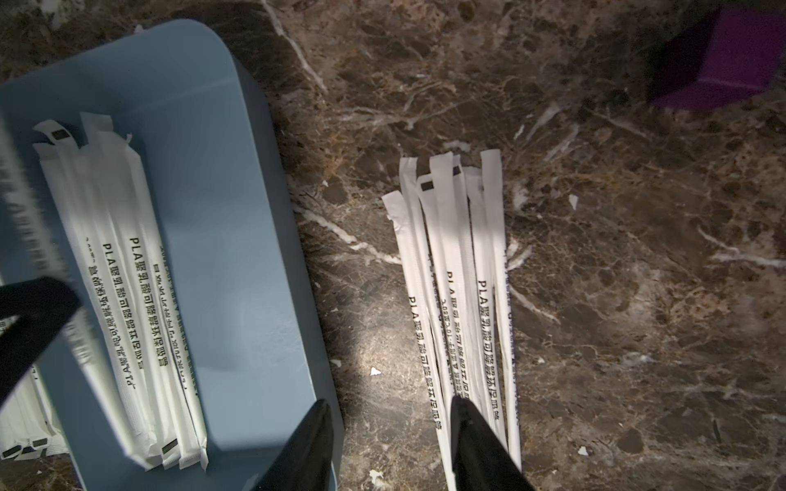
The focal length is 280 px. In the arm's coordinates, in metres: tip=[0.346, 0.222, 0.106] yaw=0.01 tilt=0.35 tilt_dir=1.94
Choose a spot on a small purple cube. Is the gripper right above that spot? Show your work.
Small purple cube: at (716, 46)
Spot straight below the gripper: (408, 313)
Error right in the picture ≈ 0.134 m
Error up in the picture ≈ 0.131 m
Picture right, in the arm's axes = (cos(yaw), sin(yaw)) = (cos(0.01), sin(0.01)) = (1.000, 0.010)
Picture up, in the arm's axes = (-sin(yaw), cos(yaw)) = (-0.010, 1.000)
Move = error right * picture right + error up * picture up = 0.134 * (1.000, 0.010) + 0.131 * (-0.010, 1.000) = (0.133, 0.132) m
Target = tip + move = (0.346, 0.222) + (0.133, 0.132) = (0.479, 0.354) m
Distance to move = sqrt(0.133^2 + 0.132^2) = 0.187 m
Lined up (within 0.02 m)? 0.187 >= 0.02, so no
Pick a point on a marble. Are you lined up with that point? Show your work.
Marble: at (651, 278)
Spot straight below the gripper: (408, 313)
Error right in the picture ≈ 0.144 m
Error up in the picture ≈ 0.028 m
Picture right, in the arm's axes = (cos(yaw), sin(yaw)) = (cos(0.01), sin(0.01)) = (1.000, 0.010)
Picture up, in the arm's axes = (-sin(yaw), cos(yaw)) = (-0.010, 1.000)
Move = error right * picture right + error up * picture up = 0.144 * (1.000, 0.010) + 0.028 * (-0.010, 1.000) = (0.144, 0.029) m
Target = tip + move = (0.346, 0.222) + (0.144, 0.029) = (0.490, 0.251) m
Distance to move = sqrt(0.144^2 + 0.029^2) = 0.147 m
Lined up (within 0.02 m)? 0.147 >= 0.02, so no
